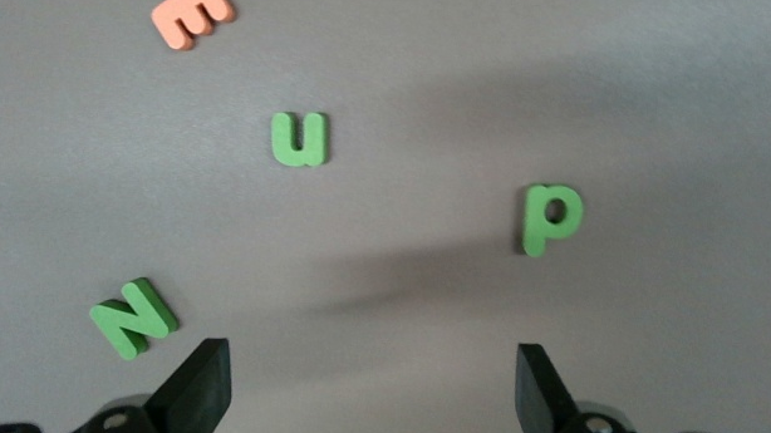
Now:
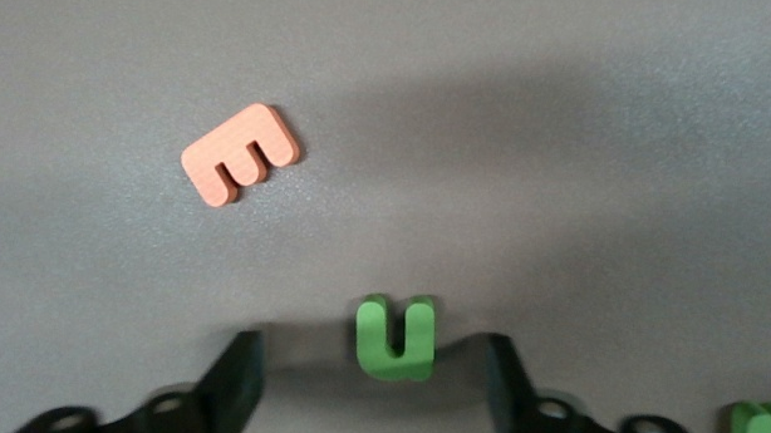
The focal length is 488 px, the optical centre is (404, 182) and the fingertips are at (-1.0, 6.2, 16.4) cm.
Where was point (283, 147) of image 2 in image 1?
[221, 8]
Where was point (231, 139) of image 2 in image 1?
[185, 2]
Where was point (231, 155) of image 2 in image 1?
[185, 12]
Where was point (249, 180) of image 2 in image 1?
[198, 30]
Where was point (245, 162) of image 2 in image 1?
[195, 18]
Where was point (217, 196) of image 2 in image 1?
[177, 41]
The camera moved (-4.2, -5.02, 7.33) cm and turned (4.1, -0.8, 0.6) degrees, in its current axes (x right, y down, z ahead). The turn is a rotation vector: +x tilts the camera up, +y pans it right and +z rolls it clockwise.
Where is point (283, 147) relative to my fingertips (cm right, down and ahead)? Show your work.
In image 1: (221, 8)
Lens distortion: small
With the camera's turn undone = (221, 8) rotated by (-4.1, 0.8, -0.6) degrees = (231, 49)
Shift in y = 49 - 147 = -98 px
Pixels from centre = 49 - 182 = -133 px
Depth = (focal length * move down - pixels from centre * move ahead) / shift = (488 * (-5.02) - (-133) * 7.33) / (-98) = (-2449.76 - (-974.89)) / (-98) = -1474.87 / (-98) = 15.0 cm
Right of the camera = (x - centre x) * depth / focal length = (283 - 404) * 15.0 / 488 = -3.7 cm
Down from the camera = (y - centre y) * depth / focal length = (147 - 182) * 15.0 / 488 = -1.1 cm
Offset = (right, down, depth) - fingertips = (-3.7, -1.1, 15.0) - (-1.0, 6.2, 16.4) = (-2.7, -7.3, -1.4) cm
Between the fingers? no
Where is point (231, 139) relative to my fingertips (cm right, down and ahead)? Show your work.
In image 1: (185, 2)
Lens distortion: small
With the camera's turn undone = (185, 2) rotated by (-4.1, 0.8, -0.6) degrees = (196, 44)
Shift in y = 44 - 139 = -95 px
Pixels from centre = 44 - 182 = -138 px
Depth = (focal length * move down - pixels from centre * move ahead) / shift = (488 * (-5.02) - (-138) * 7.33) / (-95) = (-2449.76 - (-1011.54)) / (-95) = -1438.22 / (-95) = 15.1 cm
Right of the camera = (x - centre x) * depth / focal length = (231 - 404) * 15.1 / 488 = -5.4 cm
Down from the camera = (y - centre y) * depth / focal length = (139 - 182) * 15.1 / 488 = -1.3 cm
Offset = (right, down, depth) - fingertips = (-5.4, -1.3, 15.1) - (-1.0, 6.2, 16.4) = (-4.4, -7.5, -1.3) cm
Between the fingers? no
